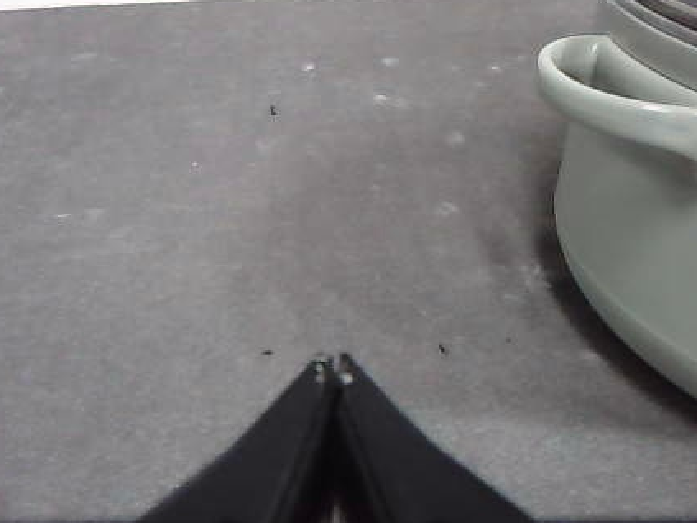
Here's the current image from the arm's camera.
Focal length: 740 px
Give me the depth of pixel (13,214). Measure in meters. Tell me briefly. Depth: 0.41 m.
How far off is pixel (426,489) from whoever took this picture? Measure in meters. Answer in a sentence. It's about 0.09 m away.
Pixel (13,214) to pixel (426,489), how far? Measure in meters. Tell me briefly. Around 0.39 m.
